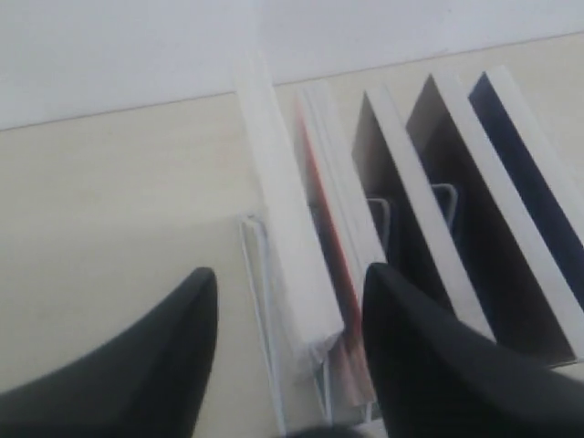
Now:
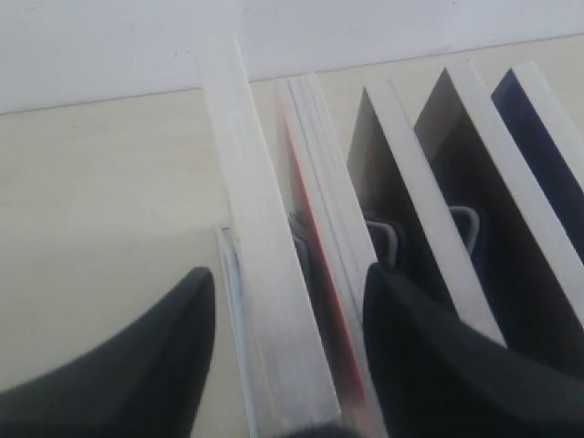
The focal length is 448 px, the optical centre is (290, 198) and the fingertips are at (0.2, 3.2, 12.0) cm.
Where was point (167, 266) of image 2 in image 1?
[196, 251]
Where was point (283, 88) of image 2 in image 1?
[301, 94]
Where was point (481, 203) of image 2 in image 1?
[460, 182]
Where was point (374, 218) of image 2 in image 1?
[373, 196]
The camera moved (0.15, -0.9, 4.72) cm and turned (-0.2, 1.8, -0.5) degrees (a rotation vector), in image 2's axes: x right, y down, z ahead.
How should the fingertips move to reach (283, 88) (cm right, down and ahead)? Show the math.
In image 1: (301, 94)
Lens distortion: small
Corrected for the turn = (301, 94) rotated by (0.2, -1.8, 0.5) degrees = (288, 92)
Shift in x = 288 − 283 = 5 px, too small to triangulate
Estimated depth ≈ 17.7 cm
Right of the camera = (x − centre x) × depth ÷ focal length = (283 − 290) × 17.7 ÷ 448 = -0.3 cm
Down from the camera = (y − centre y) × depth ÷ focal length = (88 − 198) × 17.7 ÷ 448 = -4.3 cm
From the fingertips = (right, down, depth) − fingertips = (-0.3, -4.3, 17.7) − (0.2, 3.2, 12.0) = (-0.5, -7.5, 5.7) cm
If I closed now, would that point be between the fingertips? no
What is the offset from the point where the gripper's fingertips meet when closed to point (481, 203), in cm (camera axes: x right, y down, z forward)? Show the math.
In image 1: (460, 182)
Lens distortion: small
Corrected for the turn = (460, 182) rotated by (0.2, -1.8, 0.5) degrees = (444, 182)
Shift in x = 444 − 481 = -37 px
Pixels from centre = 444 − 290 = 154 px
Depth = (focal length × move right − pixels from centre × move ahead) ÷ shift = (448 × 0.15 − 154 × 4.72) ÷ (-37) = (67.2 − 726.88) ÷ (-37) = -659.68 ÷ (-37) = 17.8 cm
Right of the camera = (x − centre x) × depth ÷ focal length = (481 − 290) × 17.8 ÷ 448 = 7.6 cm
Down from the camera = (y − centre y) × depth ÷ focal length = (203 − 198) × 17.8 ÷ 448 = 0.2 cm
From the fingertips = (right, down, depth) − fingertips = (7.6, 0.2, 17.8) − (0.2, 3.2, 12.0) = (7.4, -3.0, 5.8) cm
If I closed now, would that point be between the fingertips? no
